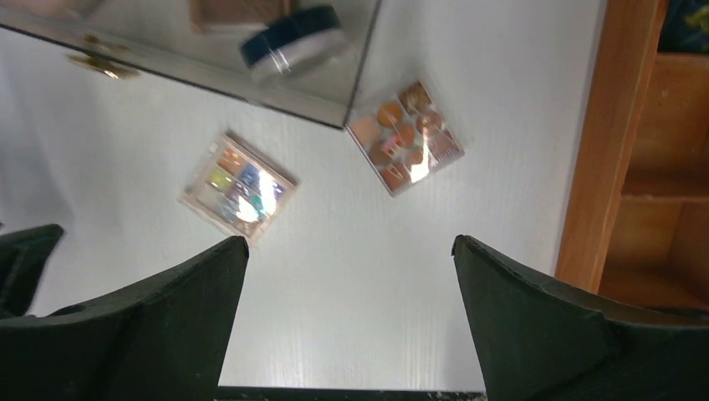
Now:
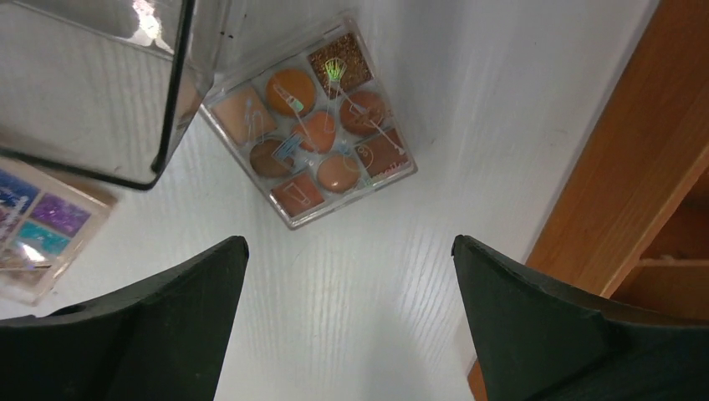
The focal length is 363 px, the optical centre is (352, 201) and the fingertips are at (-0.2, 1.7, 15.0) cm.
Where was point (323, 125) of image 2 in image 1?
[407, 131]
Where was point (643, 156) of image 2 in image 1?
[606, 129]
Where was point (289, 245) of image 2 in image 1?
[392, 207]
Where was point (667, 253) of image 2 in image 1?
[647, 193]
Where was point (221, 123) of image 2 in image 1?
[355, 135]
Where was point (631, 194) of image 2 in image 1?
[605, 154]
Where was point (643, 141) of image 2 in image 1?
[604, 121]
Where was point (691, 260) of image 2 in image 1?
[665, 197]
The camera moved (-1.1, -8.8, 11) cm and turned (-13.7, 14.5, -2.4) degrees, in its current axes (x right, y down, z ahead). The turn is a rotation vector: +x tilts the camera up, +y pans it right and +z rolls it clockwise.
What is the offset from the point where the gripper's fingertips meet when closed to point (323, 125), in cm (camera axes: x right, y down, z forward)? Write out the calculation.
In image 1: (407, 131)
Lens distortion: small
Without the rotation = (407, 131) rotated by (13.7, -14.5, 2.4) degrees = (320, 36)
Shift in y = 36 − 125 = -89 px
Pixels from centre = 36 − 201 = -165 px
Depth = (focal length × move down − pixels from centre × move ahead) / shift = (363 × (-8.8) − (-165) × 11) / (-89) = (-3194.4 − (-1815)) / (-89) = -1379.4 / (-89) = 15.5 cm
Right of the camera = (x − centre x) × depth / focal length = (323 − 352) × 15.5 / 363 = -1.2 cm
Down from the camera = (y − centre y) × depth / focal length = (125 − 201) × 15.5 / 363 = -3.2 cm
Offset = (right, down, depth) − fingertips = (-1.2, -3.2, 15.5) − (-0.2, 1.7, 15.0) = (-1.0, -4.9, 0.5) cm
Between the fingers? no
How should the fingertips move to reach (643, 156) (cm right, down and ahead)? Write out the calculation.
In image 1: (606, 129)
Lens distortion: small
Without the rotation = (606, 129) rotated by (13.7, -14.5, 2.4) degrees = (504, 57)
Shift in x = 504 − 643 = -139 px
Pixels from centre = 504 − 352 = 152 px
Depth = (focal length × move right − pixels from centre × move ahead) / shift = (363 × (-1.1) − 152 × 11) / (-139) = (-399.3 − 1672) / (-139) = -2071.3 / (-139) = 14.9 cm
Right of the camera ≈ 12.1 cm
Down from the camera ≈ -1.9 cm
Offset = (right, down, depth) − fingertips = (12.1, -1.9, 14.9) − (-0.2, 1.7, 15.0) = (12.3, -3.6, -0.1) cm
Between the fingers? no
